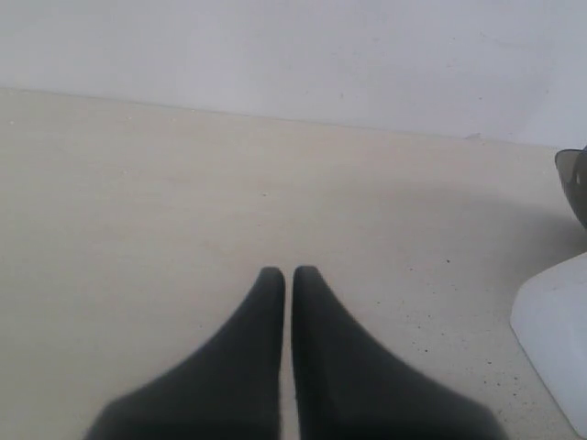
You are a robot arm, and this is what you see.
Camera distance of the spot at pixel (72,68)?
635 millimeters

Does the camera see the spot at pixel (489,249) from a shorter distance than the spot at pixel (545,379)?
Nope

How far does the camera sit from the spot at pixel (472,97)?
671 millimeters

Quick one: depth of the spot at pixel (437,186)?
570 millimeters

